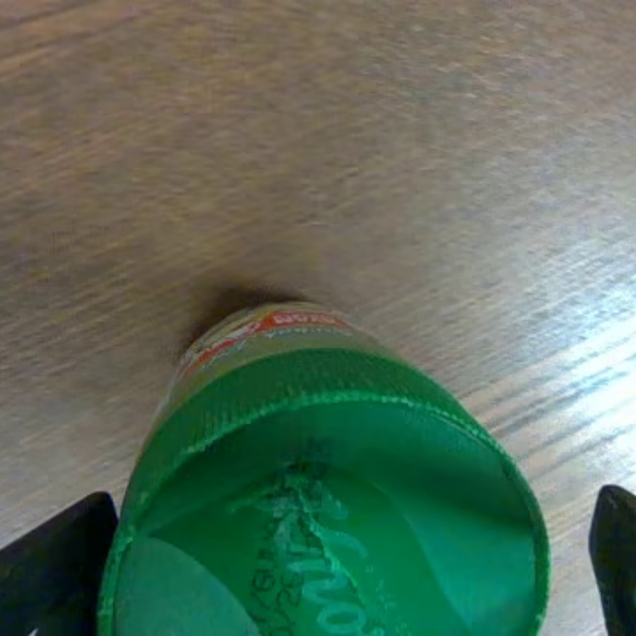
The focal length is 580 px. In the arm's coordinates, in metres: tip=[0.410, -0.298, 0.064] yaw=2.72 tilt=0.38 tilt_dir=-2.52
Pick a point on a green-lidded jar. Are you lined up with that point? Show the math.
Green-lidded jar: pixel (329, 514)
Where the gripper would land: (353, 521)
Gap right in the image ≈ -0.005 m
Gap up in the image ≈ 0.006 m
Image right, in the arm's axes = (cos(yaw), sin(yaw)) = (cos(2.72), sin(2.72)) = (-0.912, 0.409)
Image up, in the arm's axes = (-sin(yaw), cos(yaw)) = (-0.409, -0.912)
Move = gap right × image right + gap up × image up = -0.005 × (-0.912, 0.409) + 0.006 × (-0.409, -0.912) = (0.002, -0.008) m
New position = tip + move = (0.410, -0.298) + (0.002, -0.008) = (0.412, -0.306) m
Distance to move = √(0.002² + (-0.008)²) = 0.008 m
Lined up (within 0.02 m)? 0.008 < 0.02, so yes
